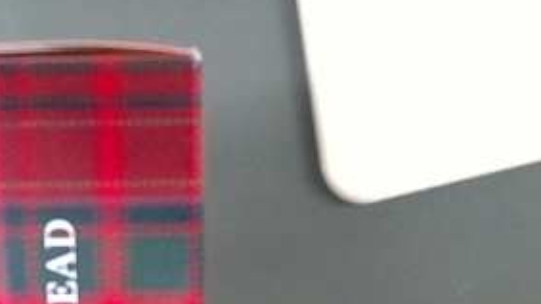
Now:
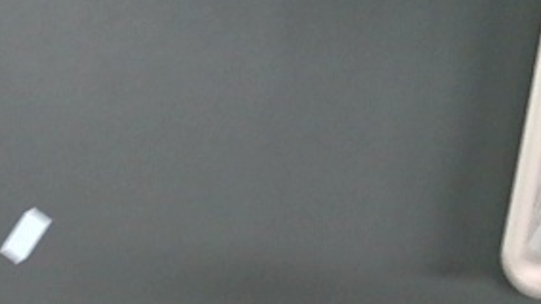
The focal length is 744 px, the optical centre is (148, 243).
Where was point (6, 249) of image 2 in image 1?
out of view
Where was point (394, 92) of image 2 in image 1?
[165, 48]
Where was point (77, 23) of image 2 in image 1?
out of view
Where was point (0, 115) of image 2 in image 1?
out of view
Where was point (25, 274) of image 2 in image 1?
out of view
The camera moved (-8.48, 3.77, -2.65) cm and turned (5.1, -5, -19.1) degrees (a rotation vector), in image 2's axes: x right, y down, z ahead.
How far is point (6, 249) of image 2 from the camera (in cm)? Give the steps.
In image 1: out of view, so can't triangulate
Depth by eye ≈ 53.1 cm
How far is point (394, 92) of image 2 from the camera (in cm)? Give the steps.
In image 1: (165, 48)
Lens distortion: small
Corrected for the turn = (165, 48) rotated by (-5.1, 5, 19.1) degrees = (280, 141)
Shift in x = 280 - 394 = -114 px
Pixels from centre = 280 - 148 = 132 px
Depth = (focal length · move right - pixels from centre · move ahead) / shift = (744 · (-8.48) - 132 · (-2.65)) / (-114) = (-6309.12 - (-349.8)) / (-114) = -5959.32 / (-114) = 52.3 cm
